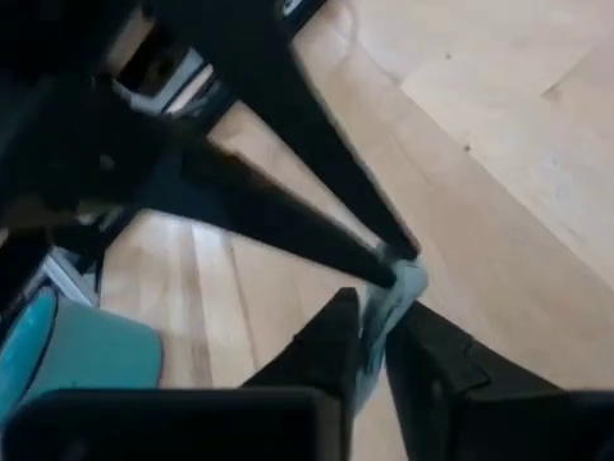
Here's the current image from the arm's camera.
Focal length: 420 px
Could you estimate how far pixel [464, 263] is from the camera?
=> 0.207 meters
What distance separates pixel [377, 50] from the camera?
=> 0.340 meters
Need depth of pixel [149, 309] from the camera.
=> 0.416 meters
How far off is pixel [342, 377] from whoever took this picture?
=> 0.062 meters
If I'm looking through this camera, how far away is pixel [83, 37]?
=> 0.080 meters
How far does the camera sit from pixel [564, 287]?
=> 0.171 meters
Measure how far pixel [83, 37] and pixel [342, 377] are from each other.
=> 0.078 meters
